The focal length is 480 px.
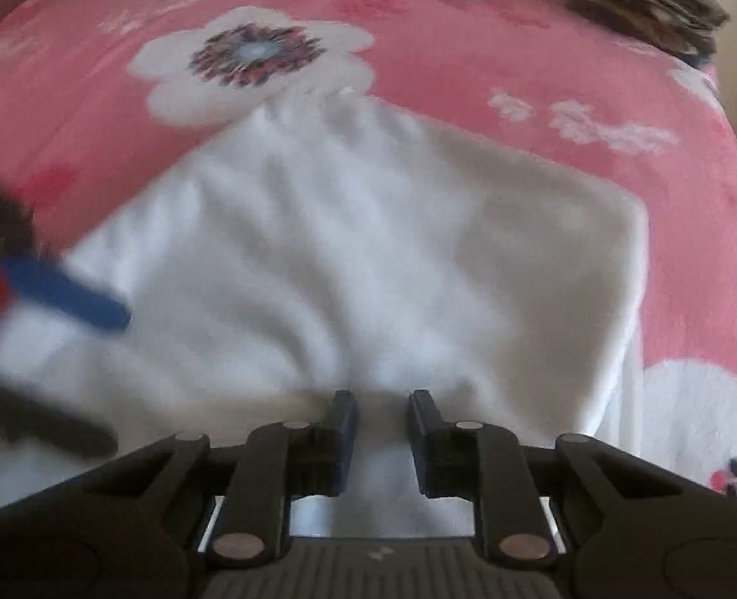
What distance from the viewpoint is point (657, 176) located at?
31.6 cm

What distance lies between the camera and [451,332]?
0.169 metres

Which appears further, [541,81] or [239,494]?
[541,81]

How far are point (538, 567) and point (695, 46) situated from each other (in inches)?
31.35

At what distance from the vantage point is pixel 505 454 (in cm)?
8.6

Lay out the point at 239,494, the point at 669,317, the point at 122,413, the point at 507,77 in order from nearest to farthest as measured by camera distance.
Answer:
the point at 239,494 < the point at 122,413 < the point at 669,317 < the point at 507,77

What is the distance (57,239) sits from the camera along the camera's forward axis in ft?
0.773

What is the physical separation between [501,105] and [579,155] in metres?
0.083

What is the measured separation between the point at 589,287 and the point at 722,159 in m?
0.332

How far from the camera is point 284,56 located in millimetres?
407

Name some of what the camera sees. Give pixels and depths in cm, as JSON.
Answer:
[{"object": "pink floral bedspread", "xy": [438, 58], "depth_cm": 42.7}]

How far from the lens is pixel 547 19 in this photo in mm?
606

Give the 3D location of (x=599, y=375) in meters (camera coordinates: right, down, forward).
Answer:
(0.079, 0.026, 0.152)

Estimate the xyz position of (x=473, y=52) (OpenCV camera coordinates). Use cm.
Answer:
(10.8, -25.6, 45.0)

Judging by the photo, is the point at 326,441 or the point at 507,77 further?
the point at 507,77

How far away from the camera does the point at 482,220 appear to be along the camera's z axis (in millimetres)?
218

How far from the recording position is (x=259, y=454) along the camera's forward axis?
0.085 meters

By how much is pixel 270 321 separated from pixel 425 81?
0.992 ft
